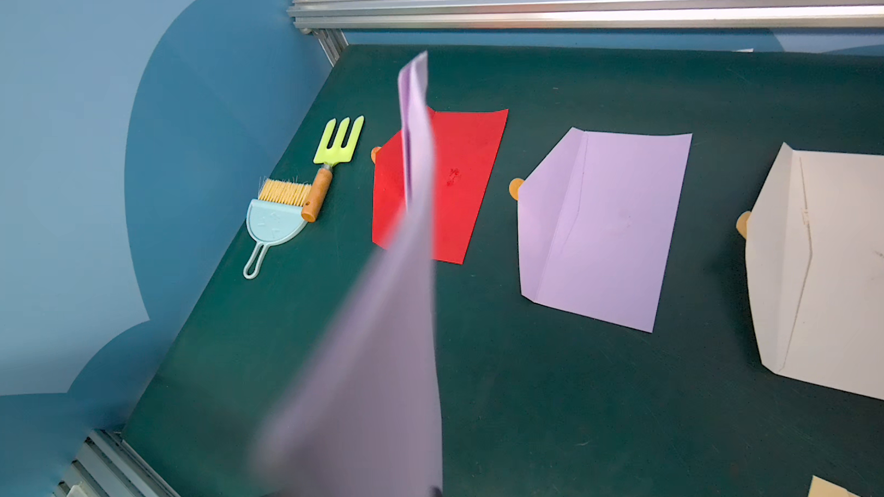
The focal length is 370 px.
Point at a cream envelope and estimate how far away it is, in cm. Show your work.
Pixel: (837, 247)
Opposite edges: (837, 153), (837, 388)
Apparent size = 388 − 153 = 235 px
True size ≈ 22.1 cm
Depth = focal length × true size / apparent size = 370 × 22.1 / 235 = 34.8 cm
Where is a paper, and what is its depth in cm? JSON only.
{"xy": [601, 191], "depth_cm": 42.3}
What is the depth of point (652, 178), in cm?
40.9
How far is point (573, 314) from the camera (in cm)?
38.5
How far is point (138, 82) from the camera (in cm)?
46.5
